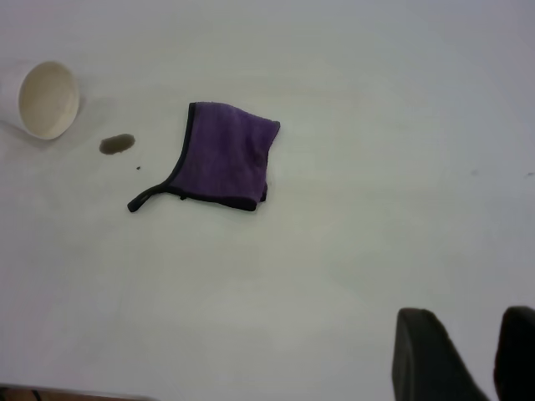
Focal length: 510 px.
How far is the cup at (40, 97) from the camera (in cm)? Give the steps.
True span ≈ 8.5 cm
Opposite edges: (40, 63), (40, 139)
Span in pixels = 139 - 63 = 76 px
Depth = focal length × true span / span in pixels = 510 × 8.5 / 76 = 57.0 cm
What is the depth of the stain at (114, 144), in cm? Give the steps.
True span ≈ 4.3 cm
Opposite edges: (99, 149), (135, 139)
Span in pixels = √((135 - 99)² + (149 - 139)²) = 37 px
Depth = focal length × true span / span in pixels = 510 × 4.3 / 37 = 59.3 cm
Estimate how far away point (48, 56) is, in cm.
67.4
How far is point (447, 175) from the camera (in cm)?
55.2
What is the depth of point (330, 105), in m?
0.610
